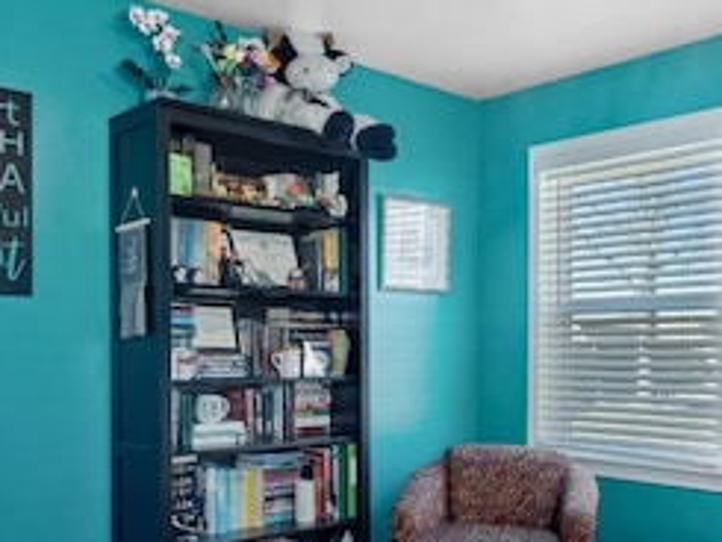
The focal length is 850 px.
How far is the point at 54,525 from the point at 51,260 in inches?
37.9

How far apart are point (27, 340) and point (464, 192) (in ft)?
7.96

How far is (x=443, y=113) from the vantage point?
4589 mm

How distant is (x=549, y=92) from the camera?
4.40 m

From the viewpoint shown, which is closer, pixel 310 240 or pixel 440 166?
pixel 310 240

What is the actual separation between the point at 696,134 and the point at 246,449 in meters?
2.35

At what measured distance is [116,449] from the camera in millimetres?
3240

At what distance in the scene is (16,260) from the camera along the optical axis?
122 inches

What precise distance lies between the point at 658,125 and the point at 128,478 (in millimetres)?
2733

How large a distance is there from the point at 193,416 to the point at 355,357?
29.8 inches

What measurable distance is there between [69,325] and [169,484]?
71 cm

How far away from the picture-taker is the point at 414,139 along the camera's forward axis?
4.42m

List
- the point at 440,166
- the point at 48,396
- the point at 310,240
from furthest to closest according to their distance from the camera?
1. the point at 440,166
2. the point at 310,240
3. the point at 48,396

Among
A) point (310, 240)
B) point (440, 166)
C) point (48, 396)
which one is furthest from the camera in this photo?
point (440, 166)

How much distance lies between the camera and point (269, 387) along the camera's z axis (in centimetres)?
348

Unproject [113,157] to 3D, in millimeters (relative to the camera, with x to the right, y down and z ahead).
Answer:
(-923, -404, 3358)

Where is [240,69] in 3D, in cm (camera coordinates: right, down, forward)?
(-47, -77, 353)

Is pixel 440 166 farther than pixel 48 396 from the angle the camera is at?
Yes

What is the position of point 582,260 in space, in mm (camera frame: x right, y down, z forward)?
(1097, -35, 4161)

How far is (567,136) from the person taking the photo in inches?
168

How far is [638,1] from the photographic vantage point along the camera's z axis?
3.39m

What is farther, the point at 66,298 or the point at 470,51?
the point at 470,51

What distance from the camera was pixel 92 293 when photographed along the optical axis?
128 inches
